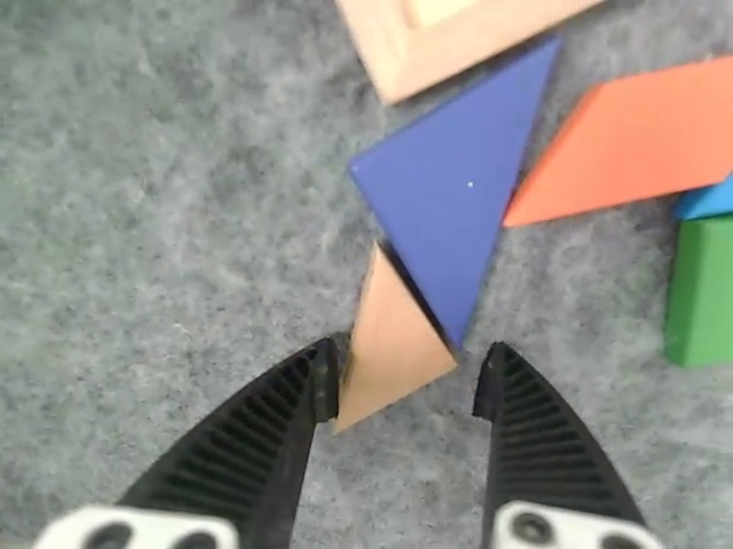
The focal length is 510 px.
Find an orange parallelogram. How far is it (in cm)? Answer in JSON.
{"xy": [635, 144], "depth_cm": 10.7}
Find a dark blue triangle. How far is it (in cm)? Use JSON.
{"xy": [464, 205], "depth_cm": 10.7}
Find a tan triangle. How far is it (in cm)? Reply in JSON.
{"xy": [388, 343], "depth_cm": 11.5}
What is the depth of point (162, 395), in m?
0.124
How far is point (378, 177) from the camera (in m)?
0.104
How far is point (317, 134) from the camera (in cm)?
10.8
